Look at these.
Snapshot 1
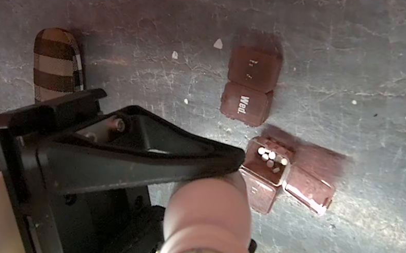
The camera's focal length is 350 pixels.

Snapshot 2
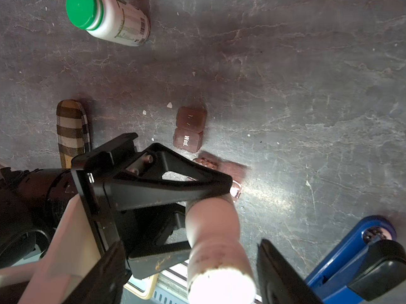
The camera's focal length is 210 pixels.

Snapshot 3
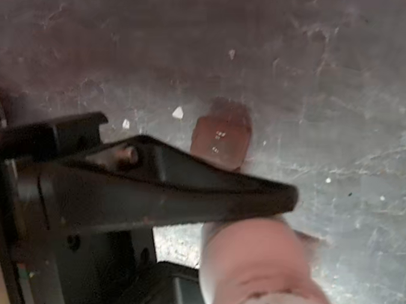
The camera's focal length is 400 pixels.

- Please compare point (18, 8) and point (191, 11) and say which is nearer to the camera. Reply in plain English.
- Point (191, 11), it seems.
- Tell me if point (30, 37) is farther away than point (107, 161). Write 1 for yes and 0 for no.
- 1
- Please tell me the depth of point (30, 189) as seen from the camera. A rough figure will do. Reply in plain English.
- It's 13 cm away.
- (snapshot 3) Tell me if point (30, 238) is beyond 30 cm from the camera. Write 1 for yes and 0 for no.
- 0
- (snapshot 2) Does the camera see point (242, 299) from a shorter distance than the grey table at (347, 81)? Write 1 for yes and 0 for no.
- 1
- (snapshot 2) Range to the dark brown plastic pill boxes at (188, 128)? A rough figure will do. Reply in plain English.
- Roughly 30 cm.
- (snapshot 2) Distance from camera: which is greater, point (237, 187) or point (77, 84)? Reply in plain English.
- Point (77, 84) is farther.
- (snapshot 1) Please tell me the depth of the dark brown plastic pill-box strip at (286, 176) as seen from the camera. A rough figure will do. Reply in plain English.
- 29 cm.
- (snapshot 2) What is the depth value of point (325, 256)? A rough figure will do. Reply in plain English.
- That's 31 cm.
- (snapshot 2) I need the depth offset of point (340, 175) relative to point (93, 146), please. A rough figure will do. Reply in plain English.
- Close to -12 cm.
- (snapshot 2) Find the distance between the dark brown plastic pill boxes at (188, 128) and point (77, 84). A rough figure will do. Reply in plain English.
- Best guess: 24 cm.
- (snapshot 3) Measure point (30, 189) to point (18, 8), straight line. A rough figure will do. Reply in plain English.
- Roughly 29 cm.
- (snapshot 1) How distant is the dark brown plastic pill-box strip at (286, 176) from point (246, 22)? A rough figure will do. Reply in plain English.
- Approximately 13 cm.
